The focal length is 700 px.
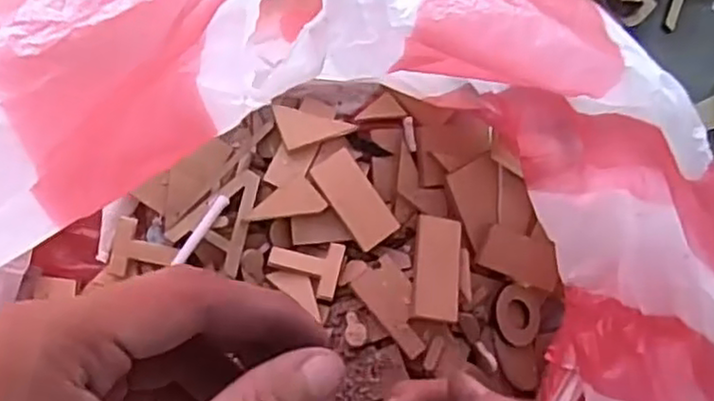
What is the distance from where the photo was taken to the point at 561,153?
0.884ft

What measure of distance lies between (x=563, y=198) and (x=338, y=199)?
0.289ft

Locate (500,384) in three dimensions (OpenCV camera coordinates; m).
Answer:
(0.061, 0.078, 0.297)

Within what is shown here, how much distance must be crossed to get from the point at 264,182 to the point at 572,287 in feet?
0.43

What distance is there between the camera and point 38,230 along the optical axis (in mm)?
148

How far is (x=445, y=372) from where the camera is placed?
282 millimetres

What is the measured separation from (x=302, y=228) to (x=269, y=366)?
0.11 meters

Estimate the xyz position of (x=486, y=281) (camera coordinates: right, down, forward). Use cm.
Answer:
(5.5, 3.5, 30.1)

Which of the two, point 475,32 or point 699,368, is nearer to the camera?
point 475,32

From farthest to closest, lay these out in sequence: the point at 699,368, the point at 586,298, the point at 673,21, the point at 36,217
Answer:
the point at 673,21
the point at 586,298
the point at 699,368
the point at 36,217

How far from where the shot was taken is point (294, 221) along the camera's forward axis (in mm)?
282

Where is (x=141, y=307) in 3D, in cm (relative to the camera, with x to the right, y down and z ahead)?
(-5.1, 2.5, 16.5)

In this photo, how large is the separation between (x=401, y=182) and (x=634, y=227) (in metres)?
0.09

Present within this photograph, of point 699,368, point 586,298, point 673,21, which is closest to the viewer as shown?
point 699,368

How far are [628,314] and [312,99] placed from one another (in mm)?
151

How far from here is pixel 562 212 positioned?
269 millimetres

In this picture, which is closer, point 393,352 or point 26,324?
point 26,324

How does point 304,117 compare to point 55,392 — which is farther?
point 304,117

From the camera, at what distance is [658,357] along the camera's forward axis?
0.849 ft

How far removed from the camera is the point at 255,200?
11.17 inches

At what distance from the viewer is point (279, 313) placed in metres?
0.19

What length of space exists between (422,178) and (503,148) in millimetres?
35

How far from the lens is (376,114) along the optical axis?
29.5 centimetres
